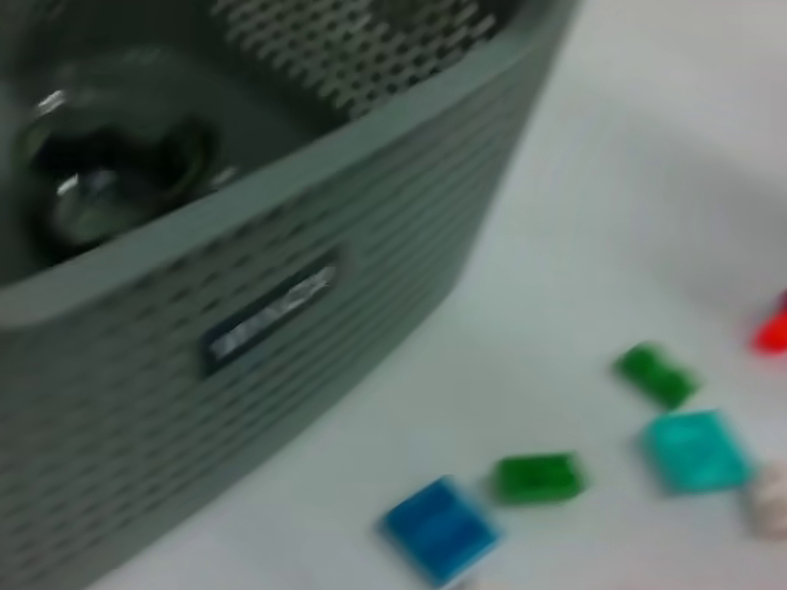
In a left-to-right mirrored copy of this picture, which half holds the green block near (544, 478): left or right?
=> Left.
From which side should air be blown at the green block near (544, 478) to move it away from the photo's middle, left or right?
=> Left.
